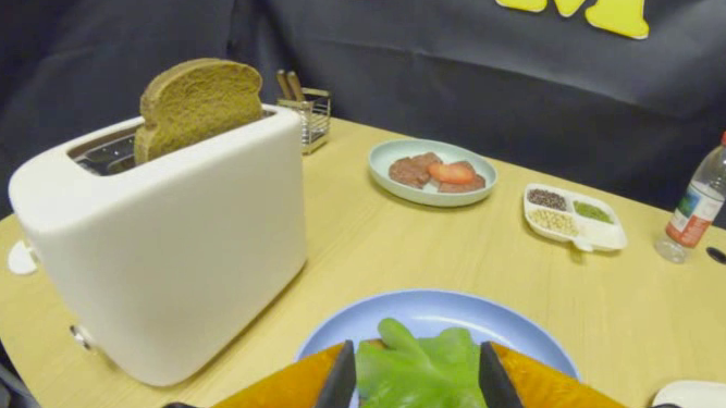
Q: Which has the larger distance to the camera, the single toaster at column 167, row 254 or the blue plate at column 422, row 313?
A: the blue plate
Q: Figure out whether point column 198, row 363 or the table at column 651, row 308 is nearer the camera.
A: point column 198, row 363
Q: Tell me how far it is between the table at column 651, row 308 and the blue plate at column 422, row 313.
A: 28 cm
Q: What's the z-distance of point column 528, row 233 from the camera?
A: 43 cm
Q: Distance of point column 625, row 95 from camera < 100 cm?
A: yes
